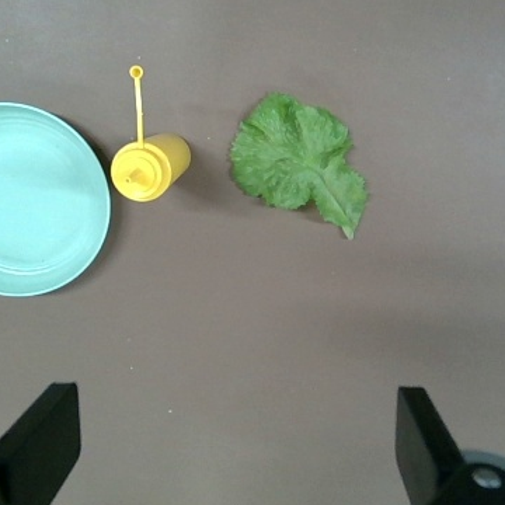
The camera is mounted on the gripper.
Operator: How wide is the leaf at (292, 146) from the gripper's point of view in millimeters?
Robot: 139 mm
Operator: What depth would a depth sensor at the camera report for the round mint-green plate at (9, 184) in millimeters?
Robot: 558 mm
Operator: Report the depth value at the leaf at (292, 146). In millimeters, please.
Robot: 540 mm
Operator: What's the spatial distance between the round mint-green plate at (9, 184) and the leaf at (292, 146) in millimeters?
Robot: 295 mm
